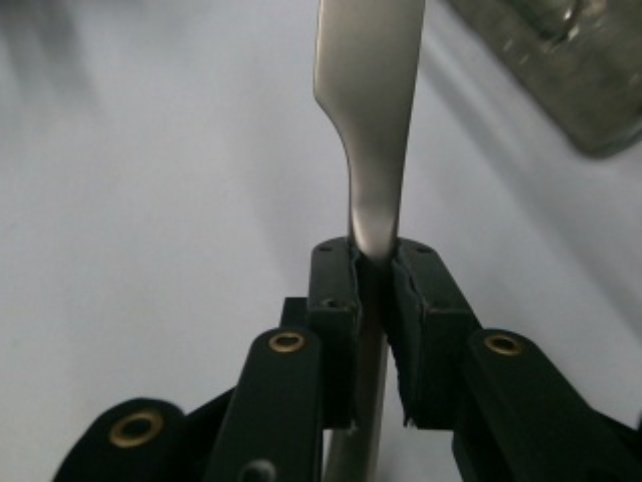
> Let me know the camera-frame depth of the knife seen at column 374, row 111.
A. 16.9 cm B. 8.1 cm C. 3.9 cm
B. 8.1 cm
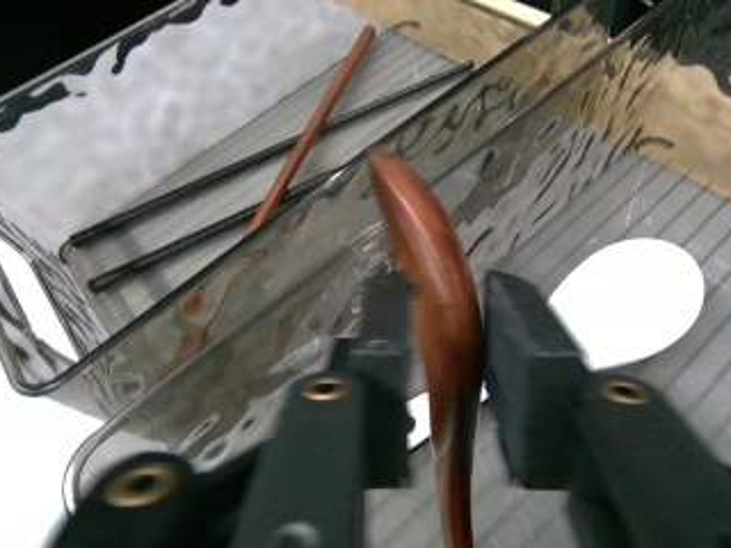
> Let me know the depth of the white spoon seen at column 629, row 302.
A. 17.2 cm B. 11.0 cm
A. 17.2 cm
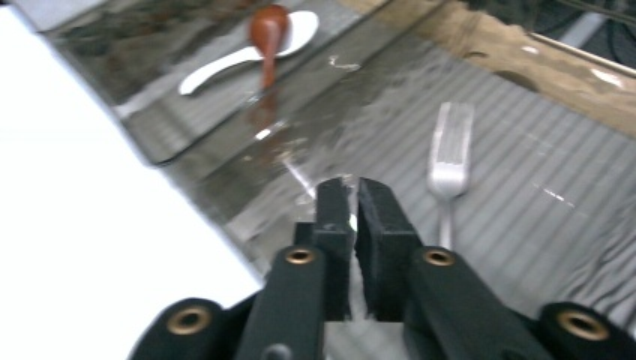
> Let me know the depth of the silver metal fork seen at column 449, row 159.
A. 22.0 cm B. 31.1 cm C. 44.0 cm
A. 22.0 cm
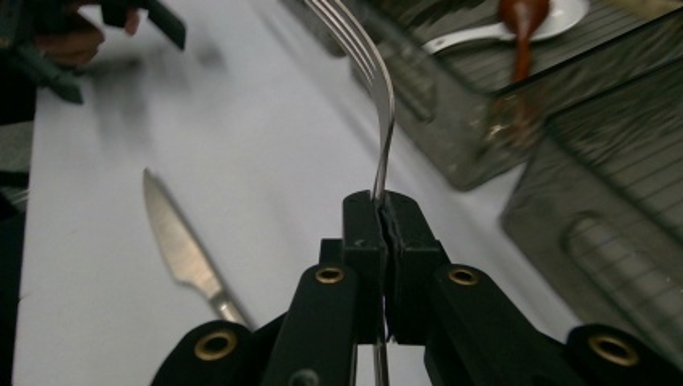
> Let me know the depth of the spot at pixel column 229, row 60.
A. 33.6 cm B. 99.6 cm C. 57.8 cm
A. 33.6 cm
